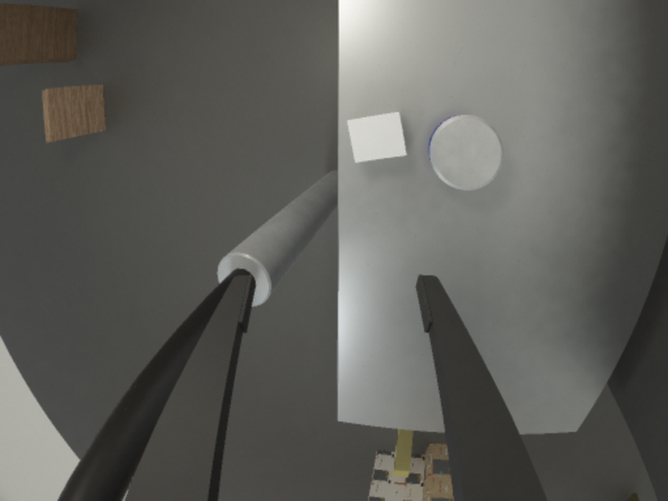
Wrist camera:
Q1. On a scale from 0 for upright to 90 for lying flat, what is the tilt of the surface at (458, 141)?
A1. 90 deg

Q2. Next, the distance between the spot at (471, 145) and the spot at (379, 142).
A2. 10.3 centimeters

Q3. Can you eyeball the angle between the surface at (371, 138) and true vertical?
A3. 90 deg

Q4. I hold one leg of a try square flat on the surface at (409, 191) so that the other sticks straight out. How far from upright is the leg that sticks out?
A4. 0 deg

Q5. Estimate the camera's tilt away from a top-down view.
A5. 26 deg

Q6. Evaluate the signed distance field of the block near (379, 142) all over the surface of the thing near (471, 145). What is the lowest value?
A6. 2.6 centimeters

